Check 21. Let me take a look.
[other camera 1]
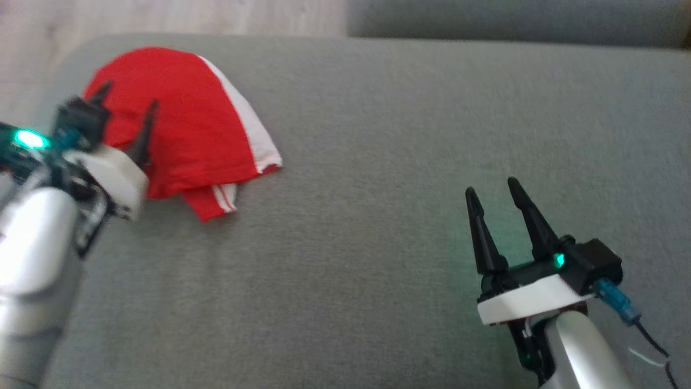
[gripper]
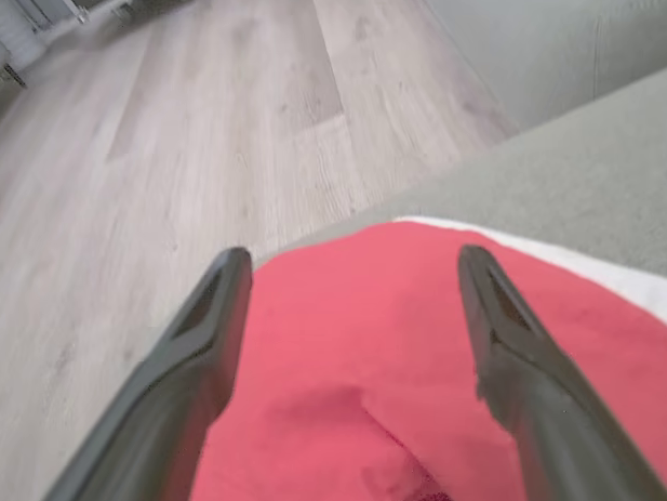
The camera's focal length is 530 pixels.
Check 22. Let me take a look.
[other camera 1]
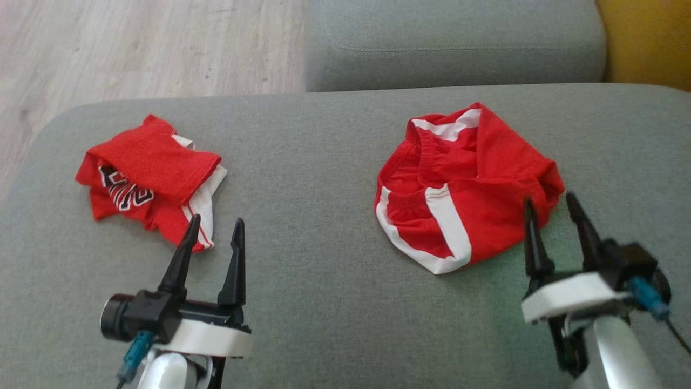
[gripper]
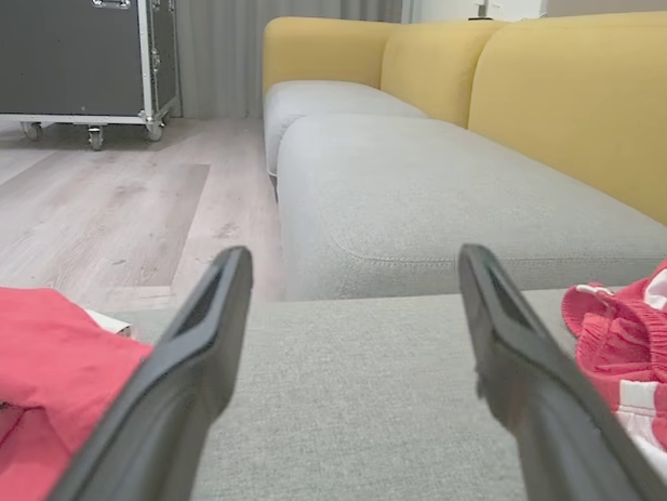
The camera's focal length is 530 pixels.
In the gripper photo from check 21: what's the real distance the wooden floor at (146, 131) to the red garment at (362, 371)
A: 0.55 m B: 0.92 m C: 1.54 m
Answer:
C
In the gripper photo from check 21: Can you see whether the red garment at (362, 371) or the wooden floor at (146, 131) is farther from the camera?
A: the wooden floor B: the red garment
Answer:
A
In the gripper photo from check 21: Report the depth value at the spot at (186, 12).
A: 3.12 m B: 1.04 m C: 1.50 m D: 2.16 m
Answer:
D
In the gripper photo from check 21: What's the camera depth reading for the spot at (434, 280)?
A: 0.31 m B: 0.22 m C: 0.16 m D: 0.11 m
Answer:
B
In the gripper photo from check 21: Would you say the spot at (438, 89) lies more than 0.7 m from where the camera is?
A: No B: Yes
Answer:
B
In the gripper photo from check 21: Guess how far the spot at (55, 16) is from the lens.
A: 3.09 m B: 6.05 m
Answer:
A
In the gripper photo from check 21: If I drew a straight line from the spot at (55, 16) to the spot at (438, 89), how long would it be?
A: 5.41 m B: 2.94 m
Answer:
B
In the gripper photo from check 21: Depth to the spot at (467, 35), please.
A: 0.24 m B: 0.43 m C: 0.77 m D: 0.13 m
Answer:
C
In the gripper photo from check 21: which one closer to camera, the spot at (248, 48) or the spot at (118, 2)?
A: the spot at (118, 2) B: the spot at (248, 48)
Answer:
B
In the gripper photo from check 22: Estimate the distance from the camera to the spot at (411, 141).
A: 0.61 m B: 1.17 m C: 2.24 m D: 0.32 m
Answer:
B
